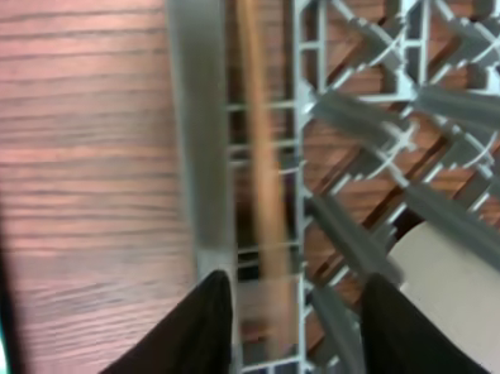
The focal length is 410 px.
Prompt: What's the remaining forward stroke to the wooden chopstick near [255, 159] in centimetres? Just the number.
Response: 10.9

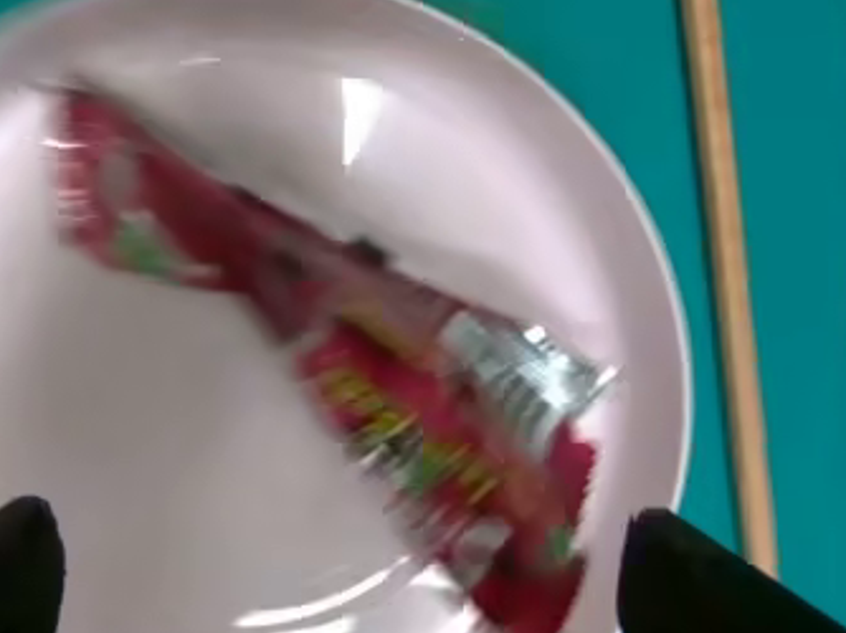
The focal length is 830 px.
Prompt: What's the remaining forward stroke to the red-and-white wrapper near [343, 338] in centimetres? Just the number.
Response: 5.7

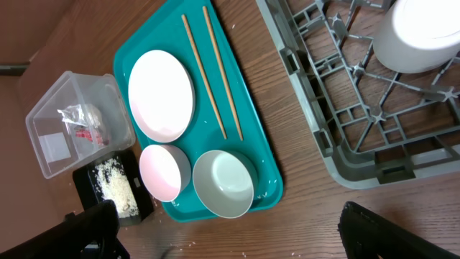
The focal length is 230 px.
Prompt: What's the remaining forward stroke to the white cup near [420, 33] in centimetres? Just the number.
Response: 11.6

